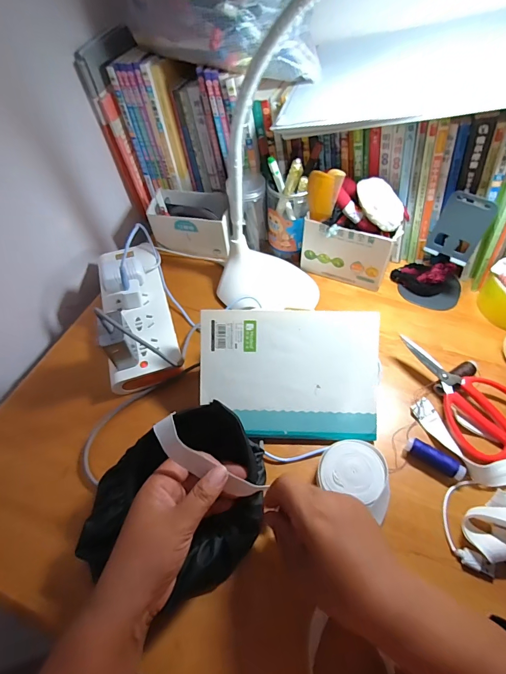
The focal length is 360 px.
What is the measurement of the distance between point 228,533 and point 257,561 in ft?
0.130

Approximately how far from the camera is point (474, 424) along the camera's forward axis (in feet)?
1.324

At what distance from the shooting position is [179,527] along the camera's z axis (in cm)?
28.0

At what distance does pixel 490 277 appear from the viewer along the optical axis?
1.575 ft

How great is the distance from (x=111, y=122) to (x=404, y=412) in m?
0.552

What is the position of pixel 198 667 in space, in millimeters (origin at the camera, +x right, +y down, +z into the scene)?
(-45, 273, 298)

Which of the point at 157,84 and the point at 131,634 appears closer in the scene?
the point at 131,634

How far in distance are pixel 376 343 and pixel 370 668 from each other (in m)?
0.282

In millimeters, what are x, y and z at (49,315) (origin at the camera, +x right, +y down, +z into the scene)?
(-306, -32, 542)

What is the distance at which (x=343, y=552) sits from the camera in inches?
10.20

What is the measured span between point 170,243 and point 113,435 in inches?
12.43

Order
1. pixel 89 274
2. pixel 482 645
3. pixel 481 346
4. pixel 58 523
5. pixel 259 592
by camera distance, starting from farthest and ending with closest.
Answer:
pixel 89 274
pixel 481 346
pixel 58 523
pixel 259 592
pixel 482 645

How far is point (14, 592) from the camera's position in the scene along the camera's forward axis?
0.332m

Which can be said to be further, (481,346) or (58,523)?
(481,346)

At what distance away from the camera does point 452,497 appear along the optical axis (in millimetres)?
366

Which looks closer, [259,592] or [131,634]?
[131,634]

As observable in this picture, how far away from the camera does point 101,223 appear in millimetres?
582

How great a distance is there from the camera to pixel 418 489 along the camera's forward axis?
0.376m

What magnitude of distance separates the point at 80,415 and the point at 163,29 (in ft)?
1.506

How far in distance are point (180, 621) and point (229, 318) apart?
28.7 centimetres

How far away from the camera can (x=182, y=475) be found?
12.71 inches

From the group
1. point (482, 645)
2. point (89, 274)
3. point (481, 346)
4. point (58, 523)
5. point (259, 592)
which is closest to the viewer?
point (482, 645)

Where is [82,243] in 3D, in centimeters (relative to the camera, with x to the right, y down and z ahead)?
(-26.3, -14.4, 55.7)
